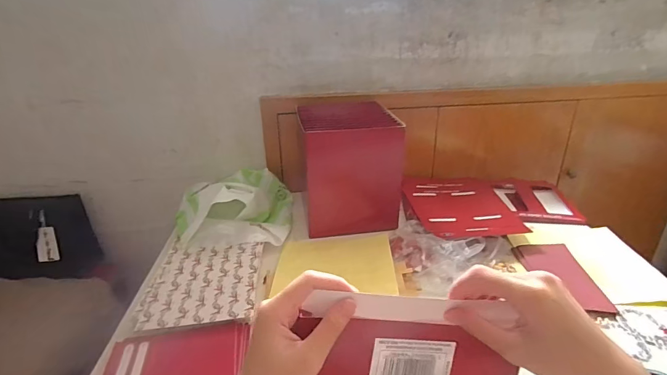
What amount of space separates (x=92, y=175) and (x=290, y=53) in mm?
619

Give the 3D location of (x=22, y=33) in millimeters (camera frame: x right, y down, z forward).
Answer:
(-674, -333, 781)

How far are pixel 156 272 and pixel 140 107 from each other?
18.42 inches

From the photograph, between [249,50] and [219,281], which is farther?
[249,50]

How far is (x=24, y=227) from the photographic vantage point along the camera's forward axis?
86.4 centimetres

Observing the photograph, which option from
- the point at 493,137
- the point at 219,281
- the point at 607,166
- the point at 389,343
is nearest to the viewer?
the point at 389,343

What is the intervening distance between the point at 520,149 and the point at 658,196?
0.60 m

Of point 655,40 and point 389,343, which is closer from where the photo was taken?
point 389,343

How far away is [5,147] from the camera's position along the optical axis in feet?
2.91

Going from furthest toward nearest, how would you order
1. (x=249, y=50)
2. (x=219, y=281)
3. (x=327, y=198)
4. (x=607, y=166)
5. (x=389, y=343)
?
(x=607, y=166), (x=249, y=50), (x=327, y=198), (x=219, y=281), (x=389, y=343)

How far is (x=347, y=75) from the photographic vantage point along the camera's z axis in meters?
0.91

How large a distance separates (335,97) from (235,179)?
1.081ft

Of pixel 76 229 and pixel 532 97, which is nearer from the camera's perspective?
pixel 76 229

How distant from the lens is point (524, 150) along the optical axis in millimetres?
1075

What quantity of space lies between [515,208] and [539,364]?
71.0 cm

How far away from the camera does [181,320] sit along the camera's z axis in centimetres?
55.2

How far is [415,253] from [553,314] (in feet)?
1.49

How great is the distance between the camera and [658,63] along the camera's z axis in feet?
3.40

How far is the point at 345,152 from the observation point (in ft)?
2.44

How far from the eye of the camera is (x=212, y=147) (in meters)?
0.94

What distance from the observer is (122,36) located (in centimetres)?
83.1

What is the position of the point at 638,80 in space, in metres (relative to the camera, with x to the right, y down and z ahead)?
(0.897, -0.314, 1.058)

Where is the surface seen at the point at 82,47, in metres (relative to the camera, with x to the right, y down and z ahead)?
(-0.574, -0.319, 0.824)
